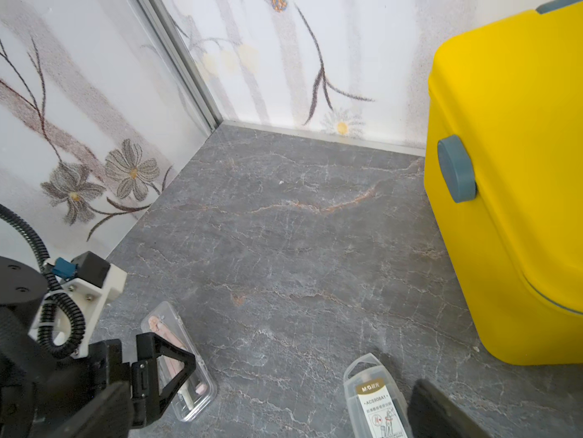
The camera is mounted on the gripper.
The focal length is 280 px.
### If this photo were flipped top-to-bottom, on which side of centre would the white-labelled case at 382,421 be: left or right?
right

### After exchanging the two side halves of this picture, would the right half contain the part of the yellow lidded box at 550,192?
no

